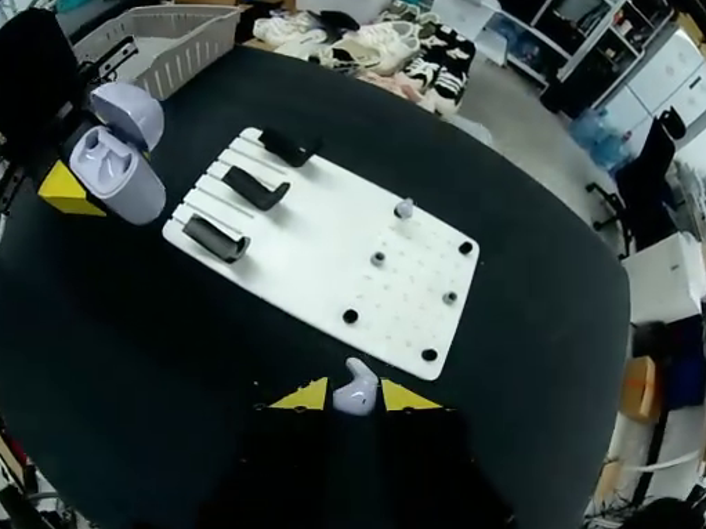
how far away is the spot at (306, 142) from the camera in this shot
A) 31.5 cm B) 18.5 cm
A) 31.5 cm
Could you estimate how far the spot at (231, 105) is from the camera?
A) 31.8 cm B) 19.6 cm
A) 31.8 cm
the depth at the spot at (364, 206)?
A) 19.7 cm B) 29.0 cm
B) 29.0 cm
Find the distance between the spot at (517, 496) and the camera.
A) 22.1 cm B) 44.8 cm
A) 22.1 cm
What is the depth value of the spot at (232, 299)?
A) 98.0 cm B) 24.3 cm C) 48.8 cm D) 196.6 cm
B) 24.3 cm
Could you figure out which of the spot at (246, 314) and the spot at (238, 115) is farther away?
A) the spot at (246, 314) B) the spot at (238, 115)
B) the spot at (238, 115)
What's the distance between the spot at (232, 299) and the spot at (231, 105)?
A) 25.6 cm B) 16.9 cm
A) 25.6 cm
